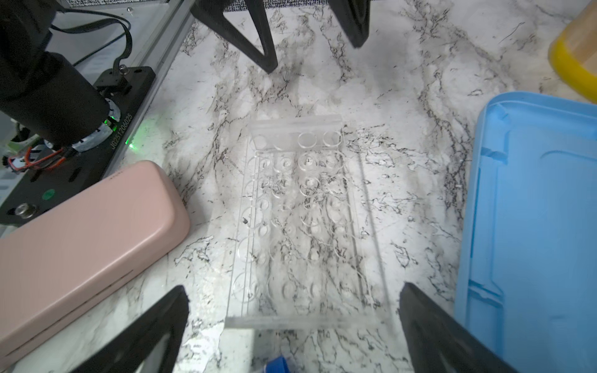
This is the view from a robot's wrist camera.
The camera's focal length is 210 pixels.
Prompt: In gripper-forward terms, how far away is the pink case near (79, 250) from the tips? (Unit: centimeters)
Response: Close to 4.0 centimeters.

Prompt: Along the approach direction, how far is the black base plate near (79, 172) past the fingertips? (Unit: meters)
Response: 0.116 meters from the fingertips.

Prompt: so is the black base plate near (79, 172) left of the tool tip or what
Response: yes

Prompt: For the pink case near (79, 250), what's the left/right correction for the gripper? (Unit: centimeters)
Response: 13.4 centimeters to the left, roughly.

